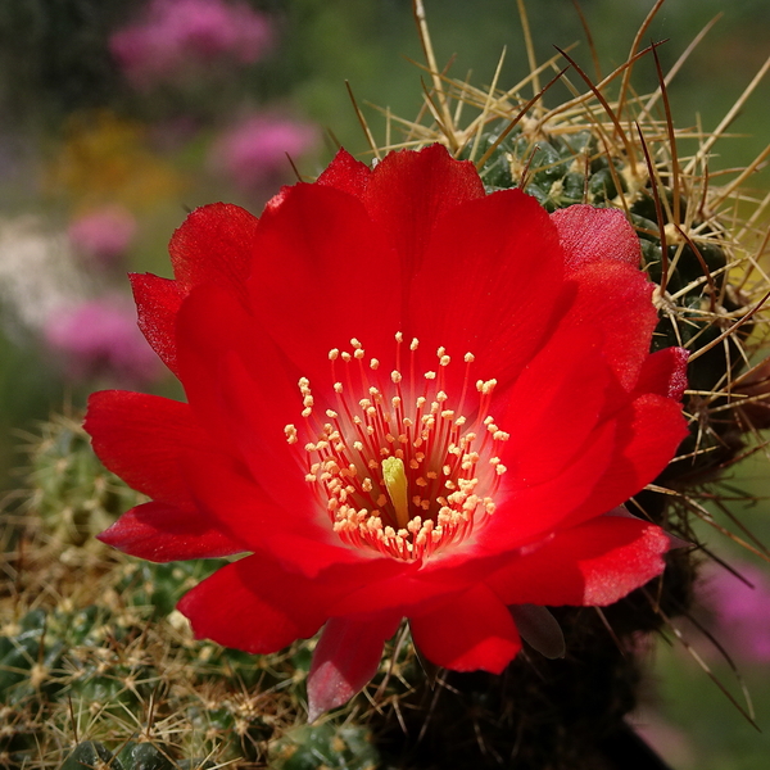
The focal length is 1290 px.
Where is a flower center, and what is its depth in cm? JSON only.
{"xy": [402, 456], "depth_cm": 13.9}
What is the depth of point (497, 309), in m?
0.12
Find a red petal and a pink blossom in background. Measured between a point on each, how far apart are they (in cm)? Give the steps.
Red petal: at (244, 393), depth ≈ 11.7 cm
Pink blossom in background: at (102, 342), depth ≈ 30.1 cm
Gap in the image plane ≈ 5.4 cm
Depth gap = 30.1 − 11.7 = 18.4 cm
Distance = √(gap in the image plane² + depth gap²) = √(5.4² + 18.4²) = 19.2 cm
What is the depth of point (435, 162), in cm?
12.0
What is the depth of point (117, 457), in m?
0.11
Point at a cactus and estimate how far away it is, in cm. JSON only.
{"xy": [72, 484], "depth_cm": 17.6}
